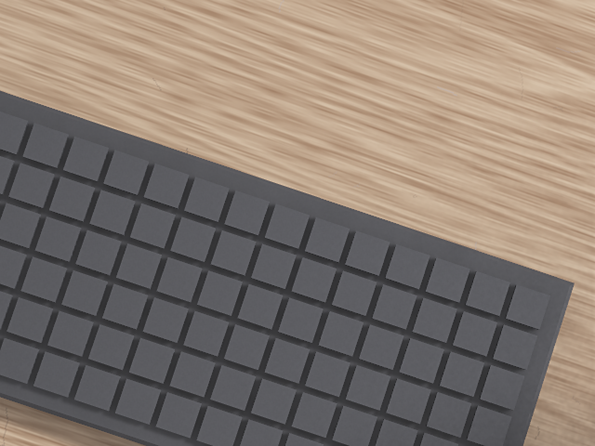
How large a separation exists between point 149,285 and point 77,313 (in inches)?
1.35

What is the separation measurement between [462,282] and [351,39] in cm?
12.4

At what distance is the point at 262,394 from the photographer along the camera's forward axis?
0.82m

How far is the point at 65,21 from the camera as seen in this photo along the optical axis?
0.84 metres

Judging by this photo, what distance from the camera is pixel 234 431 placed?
2.671 ft

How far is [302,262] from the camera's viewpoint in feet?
2.70

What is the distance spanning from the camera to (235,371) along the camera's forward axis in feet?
2.68

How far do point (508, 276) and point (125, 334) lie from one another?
174mm

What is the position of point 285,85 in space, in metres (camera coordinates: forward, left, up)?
(0.847, 0.005, 0.063)

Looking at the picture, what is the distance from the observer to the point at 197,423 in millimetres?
817

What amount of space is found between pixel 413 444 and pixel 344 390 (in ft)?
0.13

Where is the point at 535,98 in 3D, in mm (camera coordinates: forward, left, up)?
(851, -110, 57)

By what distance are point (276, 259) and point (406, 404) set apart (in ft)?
0.28

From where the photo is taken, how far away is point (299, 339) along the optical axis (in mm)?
822

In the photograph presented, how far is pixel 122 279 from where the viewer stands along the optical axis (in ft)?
2.69

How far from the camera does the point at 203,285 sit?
82.3cm

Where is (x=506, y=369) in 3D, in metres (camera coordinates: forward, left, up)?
(0.825, -0.094, -0.066)

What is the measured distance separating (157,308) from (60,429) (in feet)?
0.23
